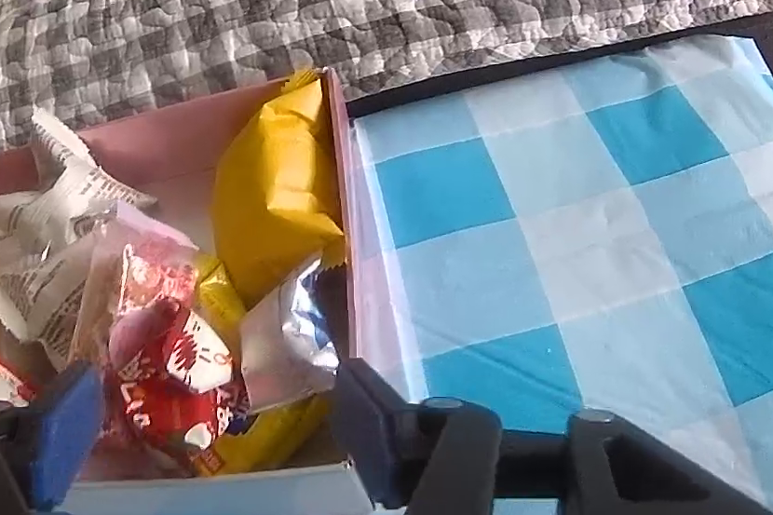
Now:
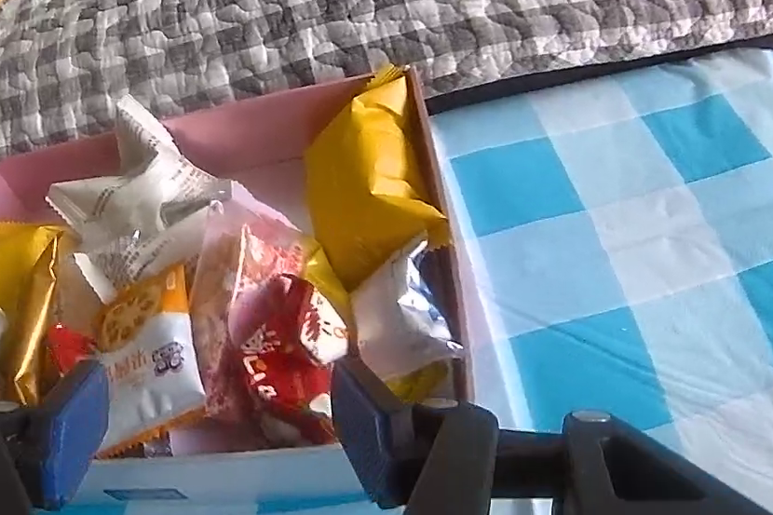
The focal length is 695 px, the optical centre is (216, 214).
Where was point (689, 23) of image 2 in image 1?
[642, 10]
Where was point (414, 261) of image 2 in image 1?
[304, 282]
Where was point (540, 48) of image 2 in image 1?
[475, 43]
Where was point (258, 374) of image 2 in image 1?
[135, 402]
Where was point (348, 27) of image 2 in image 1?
[271, 27]
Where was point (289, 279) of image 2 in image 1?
[175, 301]
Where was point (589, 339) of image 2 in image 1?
[508, 361]
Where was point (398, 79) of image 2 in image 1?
[313, 82]
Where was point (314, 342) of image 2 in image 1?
[186, 370]
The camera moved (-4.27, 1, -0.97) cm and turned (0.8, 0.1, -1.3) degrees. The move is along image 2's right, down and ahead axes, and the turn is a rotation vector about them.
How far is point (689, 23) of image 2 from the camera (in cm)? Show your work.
Same point in image 1: (642, 10)
Lens distortion: too large to triangulate
Depth ≈ 32.5 cm
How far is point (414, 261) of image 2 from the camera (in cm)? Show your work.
Same point in image 1: (304, 282)
Lens distortion: small
Without the rotation = (304, 282) rotated by (-0.8, -0.1, 1.3) degrees = (301, 294)
Disparity in x = 301 − 414 = -113 px
Pixels from centre = 301 − 216 = 85 px
Depth = (focal length × move right − pixels from centre × move ahead) / disparity = (695 × (-4.27) − 85 × (-0.97)) / (-113) = (-2967.65 − (-82.45)) / (-113) = -2885.2 / (-113) = 25.5 cm
